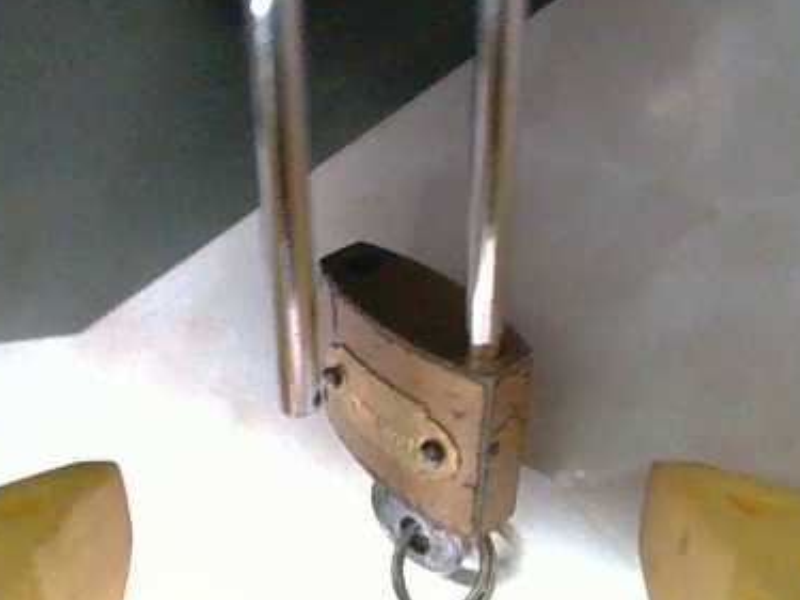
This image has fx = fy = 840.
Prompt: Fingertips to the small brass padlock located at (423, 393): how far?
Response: Approx. 0.013 metres

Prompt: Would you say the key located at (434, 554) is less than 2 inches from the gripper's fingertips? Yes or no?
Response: Yes

